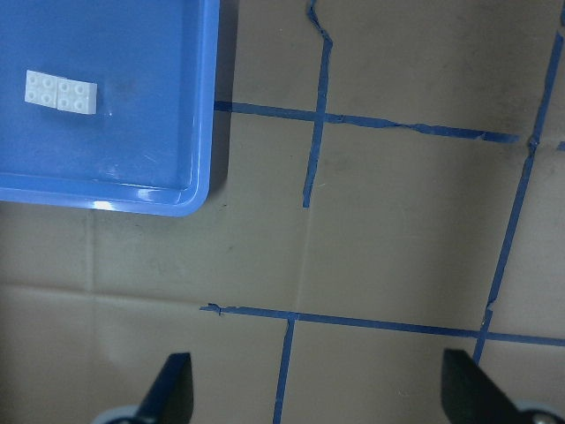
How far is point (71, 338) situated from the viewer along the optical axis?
513 mm

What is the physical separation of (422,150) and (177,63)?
28.0cm

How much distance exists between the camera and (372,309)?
19.69 inches

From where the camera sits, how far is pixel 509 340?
0.51 meters

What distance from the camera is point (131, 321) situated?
506 millimetres

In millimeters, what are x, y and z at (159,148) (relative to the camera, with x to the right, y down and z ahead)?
(-138, -70, 453)

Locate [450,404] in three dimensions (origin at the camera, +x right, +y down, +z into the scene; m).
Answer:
(0.056, 0.065, 0.138)

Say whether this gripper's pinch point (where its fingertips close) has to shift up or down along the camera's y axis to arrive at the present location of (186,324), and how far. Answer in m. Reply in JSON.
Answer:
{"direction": "down", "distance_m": 0.081}

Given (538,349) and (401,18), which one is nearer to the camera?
(401,18)

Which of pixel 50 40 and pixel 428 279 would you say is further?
pixel 428 279

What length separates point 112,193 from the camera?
45.0 cm

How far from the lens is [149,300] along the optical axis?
499 mm

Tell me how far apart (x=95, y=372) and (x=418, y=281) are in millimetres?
421

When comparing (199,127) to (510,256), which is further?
(510,256)

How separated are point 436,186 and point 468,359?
0.35m

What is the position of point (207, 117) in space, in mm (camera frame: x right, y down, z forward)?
(-77, -96, 413)

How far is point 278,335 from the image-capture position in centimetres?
50.9

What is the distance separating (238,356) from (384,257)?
0.22 meters

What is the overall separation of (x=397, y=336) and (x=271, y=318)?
0.16 metres

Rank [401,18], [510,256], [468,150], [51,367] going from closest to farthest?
[401,18], [468,150], [510,256], [51,367]

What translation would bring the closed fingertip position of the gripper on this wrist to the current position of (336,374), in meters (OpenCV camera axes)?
(0.055, 0.148, 0.362)

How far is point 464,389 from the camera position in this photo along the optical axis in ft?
0.41

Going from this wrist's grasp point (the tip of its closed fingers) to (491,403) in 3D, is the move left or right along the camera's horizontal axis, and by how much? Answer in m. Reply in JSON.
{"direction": "right", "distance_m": 0.045}

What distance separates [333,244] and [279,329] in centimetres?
12.8

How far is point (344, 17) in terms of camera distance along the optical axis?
16.49 inches

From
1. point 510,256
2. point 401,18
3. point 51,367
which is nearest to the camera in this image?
point 401,18

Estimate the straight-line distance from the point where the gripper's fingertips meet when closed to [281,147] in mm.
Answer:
320
